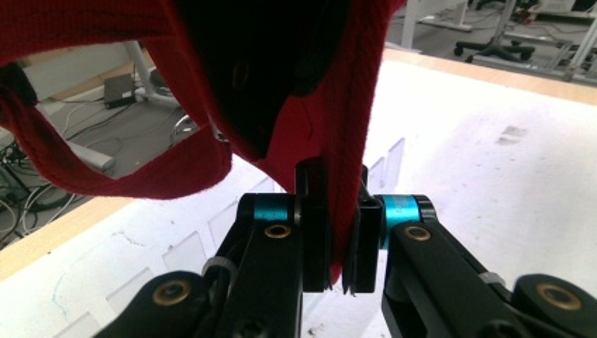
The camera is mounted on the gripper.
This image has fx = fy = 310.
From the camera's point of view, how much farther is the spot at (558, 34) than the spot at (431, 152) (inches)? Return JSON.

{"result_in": 78}

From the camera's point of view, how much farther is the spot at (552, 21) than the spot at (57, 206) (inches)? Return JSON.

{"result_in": 52}

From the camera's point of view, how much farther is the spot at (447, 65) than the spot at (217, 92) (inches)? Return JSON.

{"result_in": 21}

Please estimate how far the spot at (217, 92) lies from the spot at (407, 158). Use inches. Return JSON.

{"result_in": 13}

